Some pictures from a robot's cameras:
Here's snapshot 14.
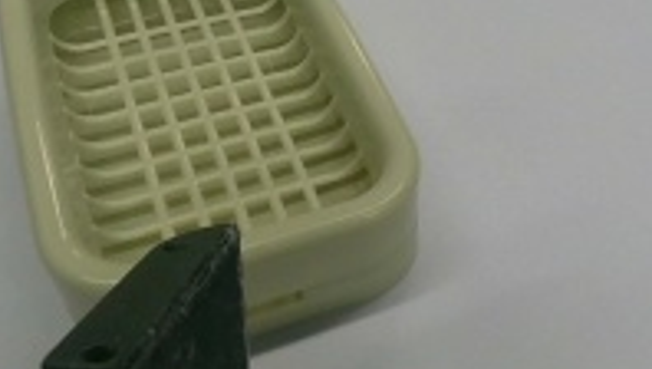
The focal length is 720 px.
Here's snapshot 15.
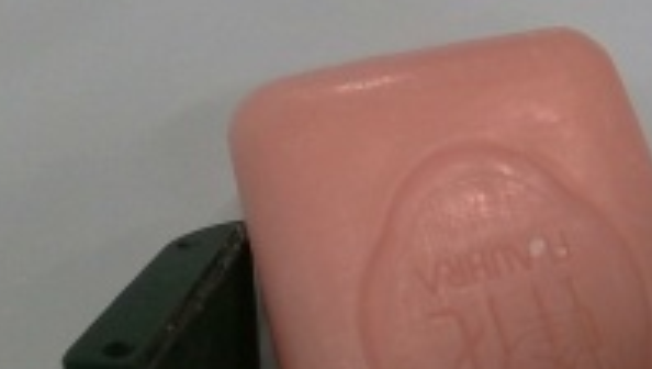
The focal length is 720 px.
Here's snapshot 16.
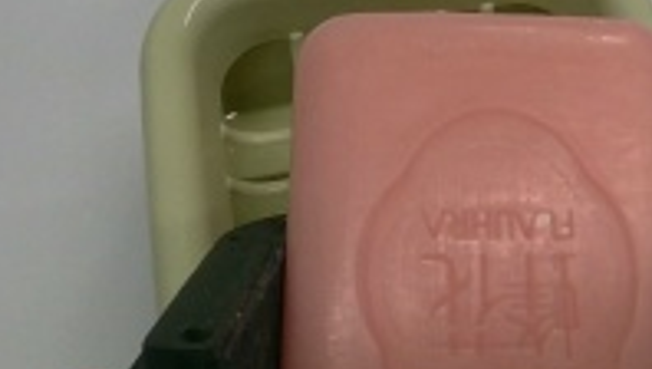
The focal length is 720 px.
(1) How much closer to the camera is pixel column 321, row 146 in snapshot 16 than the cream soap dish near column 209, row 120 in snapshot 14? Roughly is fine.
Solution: 12 cm
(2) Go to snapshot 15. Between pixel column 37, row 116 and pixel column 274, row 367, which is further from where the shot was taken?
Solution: pixel column 37, row 116
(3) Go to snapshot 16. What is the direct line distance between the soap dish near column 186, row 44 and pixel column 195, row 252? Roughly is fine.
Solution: 4 cm
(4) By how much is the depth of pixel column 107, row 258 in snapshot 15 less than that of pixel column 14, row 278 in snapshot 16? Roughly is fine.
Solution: 3 cm
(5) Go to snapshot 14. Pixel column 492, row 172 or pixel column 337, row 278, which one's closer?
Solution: pixel column 337, row 278
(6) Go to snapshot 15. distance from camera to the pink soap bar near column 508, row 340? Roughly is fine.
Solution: 8 cm
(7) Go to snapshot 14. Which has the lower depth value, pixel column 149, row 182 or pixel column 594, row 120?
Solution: pixel column 149, row 182
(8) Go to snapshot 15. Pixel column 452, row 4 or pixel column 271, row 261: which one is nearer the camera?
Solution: pixel column 271, row 261
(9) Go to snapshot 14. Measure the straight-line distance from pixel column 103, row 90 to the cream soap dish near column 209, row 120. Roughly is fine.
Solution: 3 cm
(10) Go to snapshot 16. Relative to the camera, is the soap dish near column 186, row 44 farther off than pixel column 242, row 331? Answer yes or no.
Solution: yes
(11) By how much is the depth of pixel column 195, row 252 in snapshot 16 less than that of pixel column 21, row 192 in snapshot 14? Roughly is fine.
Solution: 10 cm
